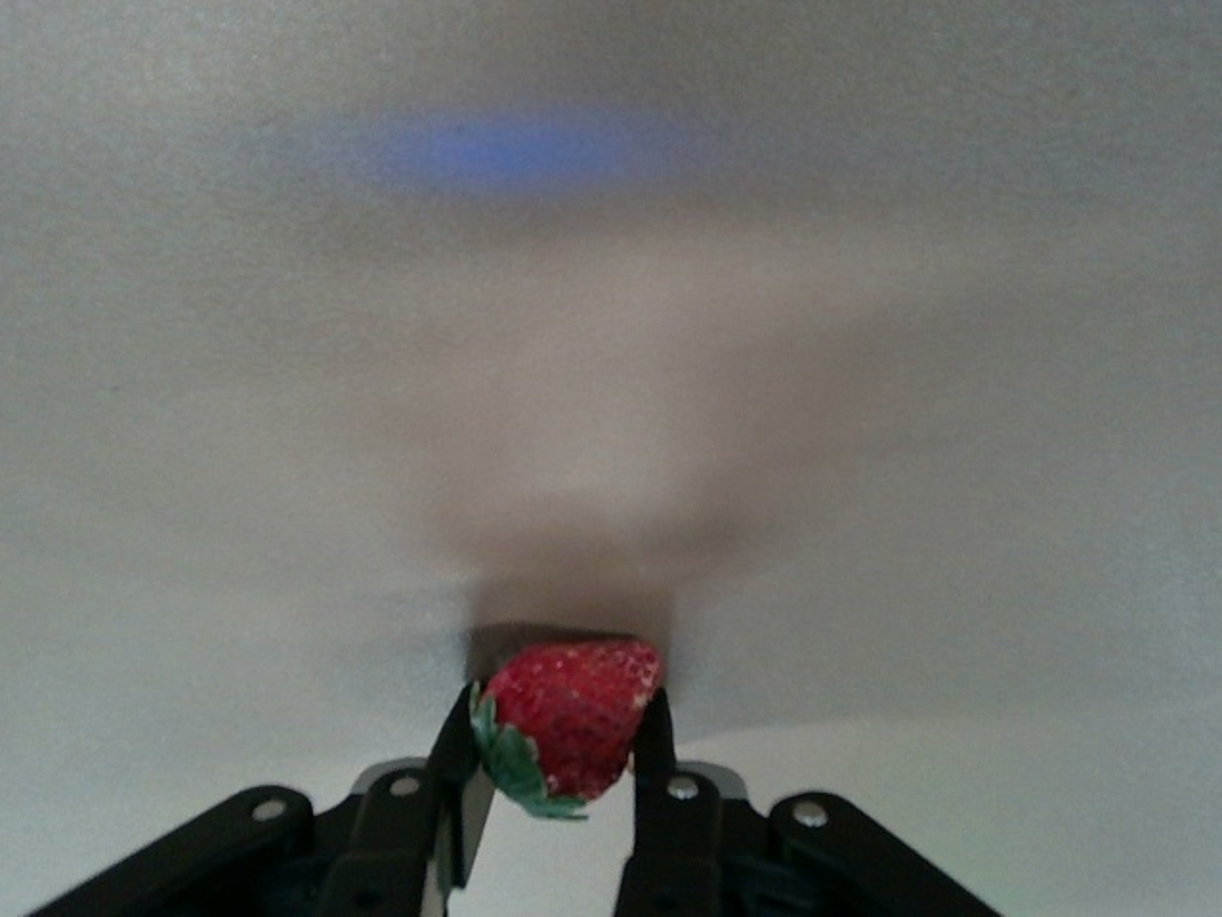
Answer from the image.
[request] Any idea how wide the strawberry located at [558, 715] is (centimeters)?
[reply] 3.0 cm or so.
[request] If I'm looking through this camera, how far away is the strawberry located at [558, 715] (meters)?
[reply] I'd say 0.131 m.
